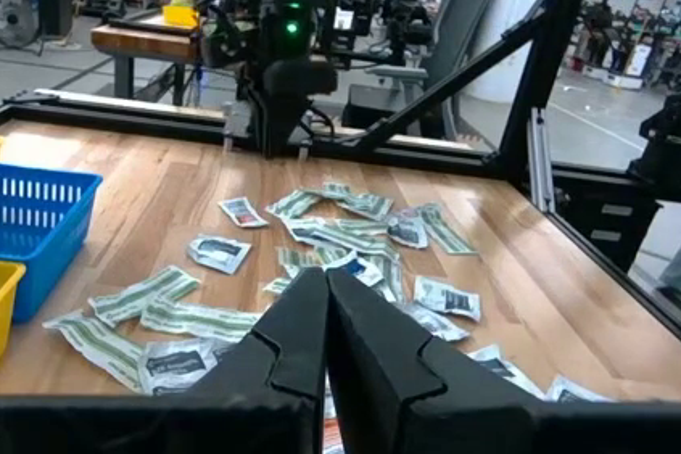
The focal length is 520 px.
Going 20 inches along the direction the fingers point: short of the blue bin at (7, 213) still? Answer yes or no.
no
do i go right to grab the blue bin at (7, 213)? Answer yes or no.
no
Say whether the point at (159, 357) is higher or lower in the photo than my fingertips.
lower
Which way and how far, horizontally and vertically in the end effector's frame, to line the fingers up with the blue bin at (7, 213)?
left 9.8 inches, down 4.0 inches
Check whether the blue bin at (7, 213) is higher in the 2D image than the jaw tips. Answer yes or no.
yes
